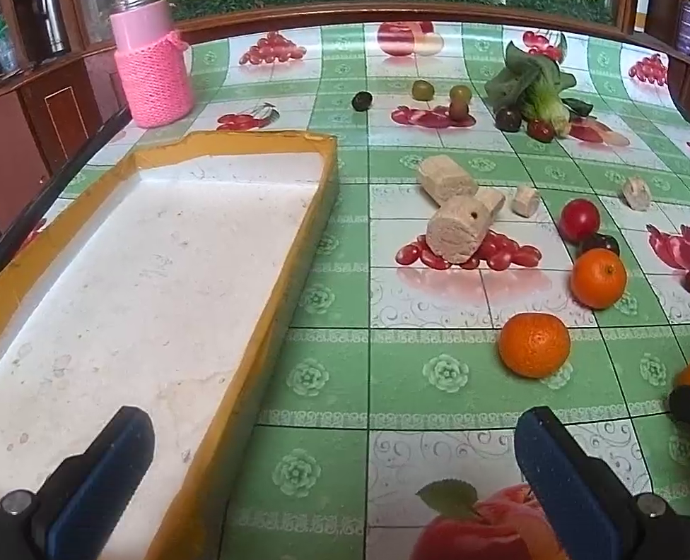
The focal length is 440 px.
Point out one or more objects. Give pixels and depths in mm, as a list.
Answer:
- tray [227, 405]: 143 mm

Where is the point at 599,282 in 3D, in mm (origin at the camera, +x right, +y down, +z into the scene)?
(143, 1, 215)

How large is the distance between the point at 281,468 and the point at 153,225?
0.211 m

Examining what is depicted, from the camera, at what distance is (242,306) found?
241 mm

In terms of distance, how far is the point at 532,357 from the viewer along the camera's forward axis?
0.183 m

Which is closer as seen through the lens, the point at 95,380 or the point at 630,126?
the point at 95,380

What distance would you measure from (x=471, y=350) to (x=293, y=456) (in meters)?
0.104

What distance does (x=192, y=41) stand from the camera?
1.089 m

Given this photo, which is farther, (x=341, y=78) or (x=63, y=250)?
(x=341, y=78)

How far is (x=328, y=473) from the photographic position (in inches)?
6.74

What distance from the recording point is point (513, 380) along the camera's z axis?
0.201m

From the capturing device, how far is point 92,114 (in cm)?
121.9

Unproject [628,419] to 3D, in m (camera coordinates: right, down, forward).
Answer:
(0.144, 0.070, 0.177)

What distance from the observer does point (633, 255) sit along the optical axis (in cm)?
26.4

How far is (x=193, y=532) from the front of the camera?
119 millimetres

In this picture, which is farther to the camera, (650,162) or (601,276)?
(650,162)

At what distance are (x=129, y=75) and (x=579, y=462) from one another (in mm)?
504

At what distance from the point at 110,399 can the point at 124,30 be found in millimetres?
385
